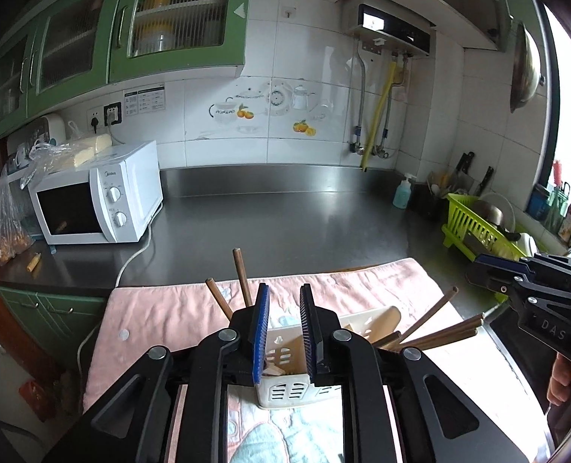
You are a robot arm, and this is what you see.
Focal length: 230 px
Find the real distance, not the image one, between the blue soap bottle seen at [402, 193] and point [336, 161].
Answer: around 328 millimetres
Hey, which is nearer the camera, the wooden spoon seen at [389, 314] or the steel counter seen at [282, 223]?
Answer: the wooden spoon
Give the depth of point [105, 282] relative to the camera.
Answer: around 446 millimetres
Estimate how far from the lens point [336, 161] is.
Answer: around 981 millimetres
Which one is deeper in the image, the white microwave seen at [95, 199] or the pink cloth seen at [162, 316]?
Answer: the white microwave
